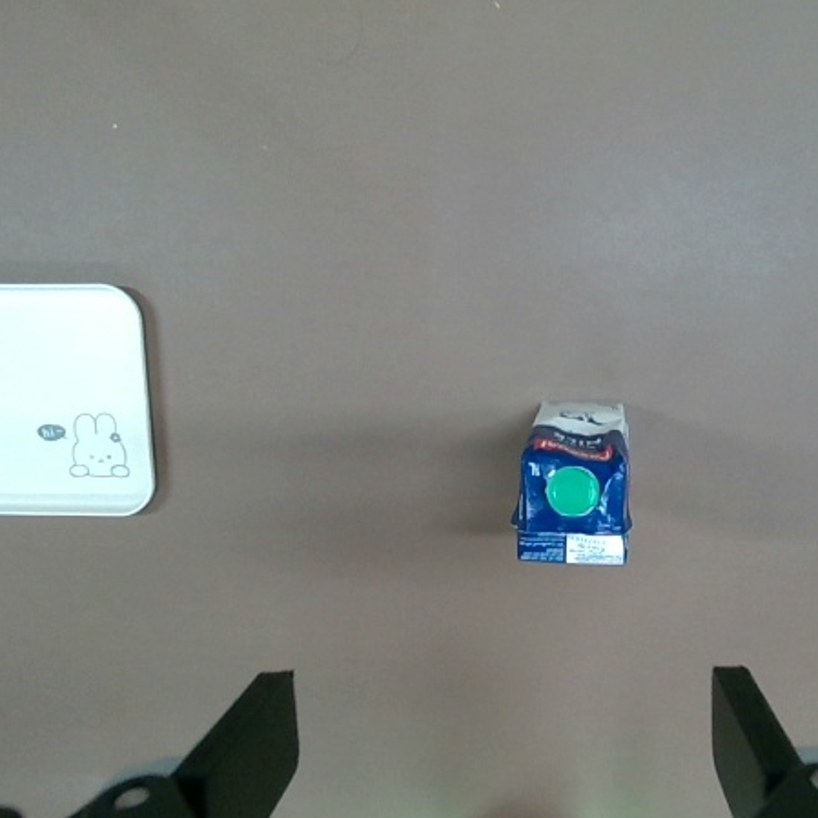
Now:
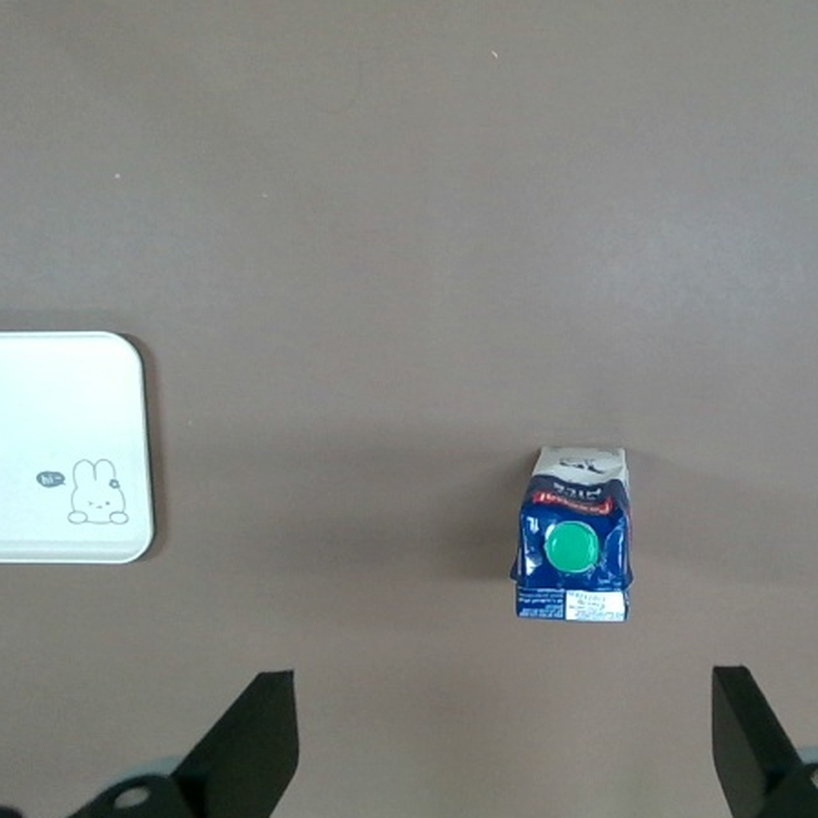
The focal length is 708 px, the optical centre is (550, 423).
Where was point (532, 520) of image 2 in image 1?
[534, 465]
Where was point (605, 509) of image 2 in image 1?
[606, 456]
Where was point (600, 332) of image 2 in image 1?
[600, 288]
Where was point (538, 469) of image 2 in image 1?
[538, 420]
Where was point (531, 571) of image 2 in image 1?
[531, 515]
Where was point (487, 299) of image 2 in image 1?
[488, 254]
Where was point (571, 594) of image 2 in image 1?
[571, 538]
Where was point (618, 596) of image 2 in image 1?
[617, 540]
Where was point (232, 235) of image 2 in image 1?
[232, 188]
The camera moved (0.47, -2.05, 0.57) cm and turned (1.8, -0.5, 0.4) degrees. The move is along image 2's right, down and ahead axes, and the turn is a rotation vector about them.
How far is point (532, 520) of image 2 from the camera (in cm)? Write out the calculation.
Match in image 1: (534, 465)
Lens distortion: small
With the camera's turn undone = (534, 465) rotated by (-1.8, 0.5, -0.4) degrees = (541, 487)
Shift in y = 487 - 520 = -33 px
Pixels from centre = 487 - 423 = 64 px
Depth = (focal length * move down - pixels from centre * move ahead) / shift = (708 * (-2.05) - 64 * 0.57) / (-33) = (-1451.4 - 36.48) / (-33) = -1487.88 / (-33) = 45.1 cm
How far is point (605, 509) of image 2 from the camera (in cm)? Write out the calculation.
Match in image 1: (606, 456)
Lens distortion: small
With the camera's turn undone = (606, 456) rotated by (-1.8, 0.5, -0.4) degrees = (613, 478)
Shift in y = 478 - 509 = -31 px
Pixels from centre = 478 - 423 = 55 px
Depth = (focal length * move down - pixels from centre * move ahead) / shift = (708 * (-2.05) - 55 * 0.57) / (-31) = (-1451.4 - 31.35) / (-31) = -1482.75 / (-31) = 47.8 cm
